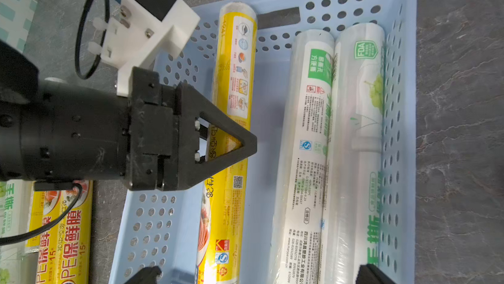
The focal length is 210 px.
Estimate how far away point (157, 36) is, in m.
0.16
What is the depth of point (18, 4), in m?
0.57
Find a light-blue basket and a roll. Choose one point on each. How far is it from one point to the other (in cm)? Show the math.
Light-blue basket: pixel (159, 228), depth ≈ 25.3 cm
Roll: pixel (291, 281), depth ≈ 18.1 cm
Offset in the image plane ≈ 15.2 cm
Depth offset = 25.3 − 18.1 = 7.2 cm
Straight-line distance = √(offset in the image plane² + depth offset²) = √(15.2² + 7.2²) = 16.8 cm
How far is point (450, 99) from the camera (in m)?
0.21
